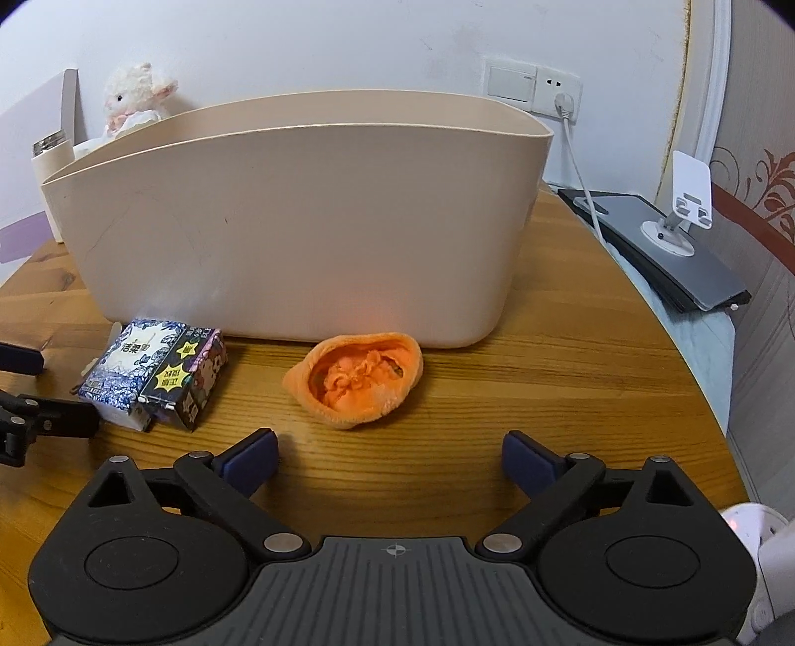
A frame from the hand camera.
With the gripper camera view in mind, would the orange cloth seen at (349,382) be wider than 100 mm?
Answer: no
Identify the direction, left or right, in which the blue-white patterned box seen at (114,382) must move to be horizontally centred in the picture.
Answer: right
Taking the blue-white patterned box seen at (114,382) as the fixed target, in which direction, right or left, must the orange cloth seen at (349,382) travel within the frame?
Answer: left
